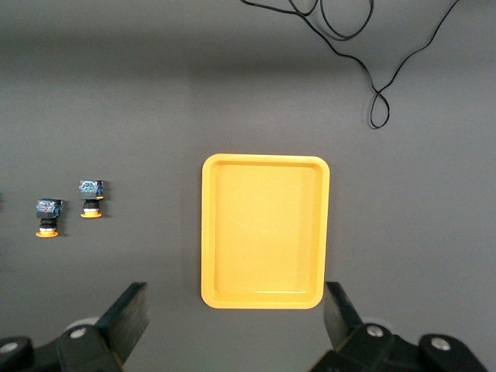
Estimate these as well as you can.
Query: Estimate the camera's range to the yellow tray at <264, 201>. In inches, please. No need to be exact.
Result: Close to 26in.
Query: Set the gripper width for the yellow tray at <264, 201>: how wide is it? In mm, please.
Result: It measures about 263mm.
